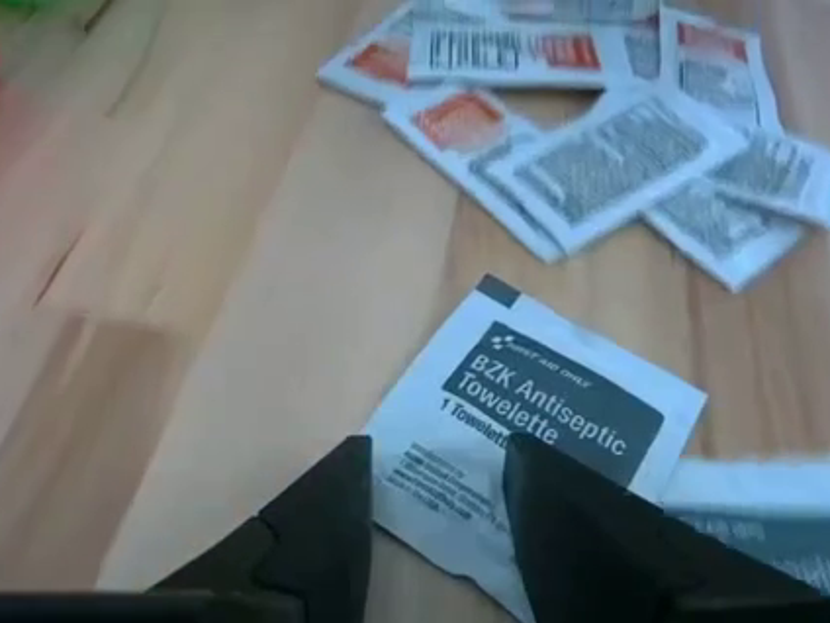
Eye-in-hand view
Aiming the tool tip at the white antiseptic towelette packet at [496, 51] without moving forward requires 0.6 in right and 2.8 in up.
In the gripper frame, the white paper packet at [613, 163]'s up/down displacement from the approach line is 1.9 in up.
Measured left/right from the fingertips, the white paper packet at [613, 163] sits 1.4 in right.
